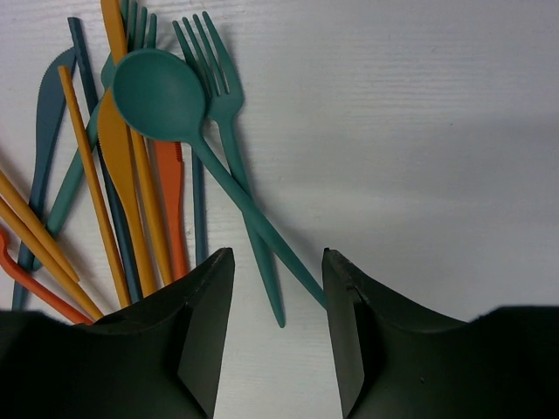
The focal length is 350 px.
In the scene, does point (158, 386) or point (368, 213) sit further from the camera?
point (368, 213)

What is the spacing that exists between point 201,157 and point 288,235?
0.211 ft

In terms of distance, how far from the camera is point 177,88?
167 mm

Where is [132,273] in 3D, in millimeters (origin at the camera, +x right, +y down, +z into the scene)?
(-87, 40, 208)

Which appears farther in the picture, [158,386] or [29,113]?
[29,113]

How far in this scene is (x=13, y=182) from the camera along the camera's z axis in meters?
0.200

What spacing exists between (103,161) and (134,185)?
21 mm

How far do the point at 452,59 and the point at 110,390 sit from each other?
17.9cm

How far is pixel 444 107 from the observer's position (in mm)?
165

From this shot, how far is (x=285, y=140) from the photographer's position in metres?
0.177

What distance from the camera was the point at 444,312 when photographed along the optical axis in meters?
0.203

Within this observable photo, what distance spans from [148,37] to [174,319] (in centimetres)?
14.4

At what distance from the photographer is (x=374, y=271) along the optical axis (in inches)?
7.81

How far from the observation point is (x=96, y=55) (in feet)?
0.563

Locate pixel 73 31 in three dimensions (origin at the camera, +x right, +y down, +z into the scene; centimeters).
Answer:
(-9.9, -8.6, 16.6)

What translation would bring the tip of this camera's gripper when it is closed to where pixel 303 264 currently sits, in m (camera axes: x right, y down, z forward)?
(0.016, 0.012, 0.052)

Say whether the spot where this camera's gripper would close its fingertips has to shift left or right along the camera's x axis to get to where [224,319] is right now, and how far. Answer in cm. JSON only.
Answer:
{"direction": "left", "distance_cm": 2.0}

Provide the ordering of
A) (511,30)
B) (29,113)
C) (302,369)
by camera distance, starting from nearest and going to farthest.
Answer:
(511,30) < (29,113) < (302,369)

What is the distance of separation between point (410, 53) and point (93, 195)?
0.581ft

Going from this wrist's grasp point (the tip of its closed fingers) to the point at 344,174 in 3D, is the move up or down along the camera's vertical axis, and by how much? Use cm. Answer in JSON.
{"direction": "up", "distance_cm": 3.9}

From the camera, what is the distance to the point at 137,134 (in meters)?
0.176

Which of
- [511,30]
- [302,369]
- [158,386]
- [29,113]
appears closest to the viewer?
[158,386]

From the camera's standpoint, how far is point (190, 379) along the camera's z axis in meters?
0.083

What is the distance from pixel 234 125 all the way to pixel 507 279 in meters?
0.174

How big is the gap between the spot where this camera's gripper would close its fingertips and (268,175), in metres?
0.052

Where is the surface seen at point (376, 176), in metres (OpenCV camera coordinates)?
(0.052, -0.016, 0.179)

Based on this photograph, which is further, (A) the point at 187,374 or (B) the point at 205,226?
(B) the point at 205,226
